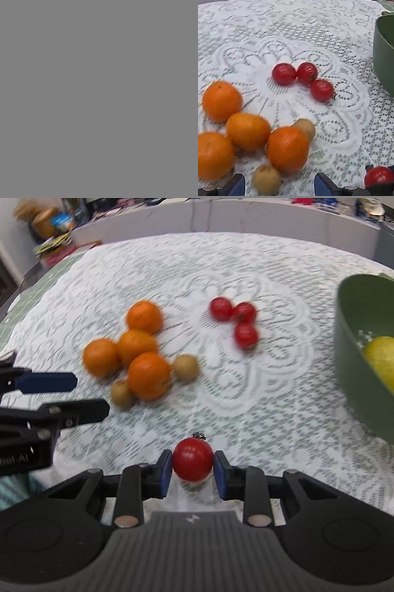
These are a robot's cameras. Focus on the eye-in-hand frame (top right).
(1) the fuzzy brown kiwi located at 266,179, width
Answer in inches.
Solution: 1.1
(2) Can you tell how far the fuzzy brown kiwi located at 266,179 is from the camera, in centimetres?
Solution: 20.2
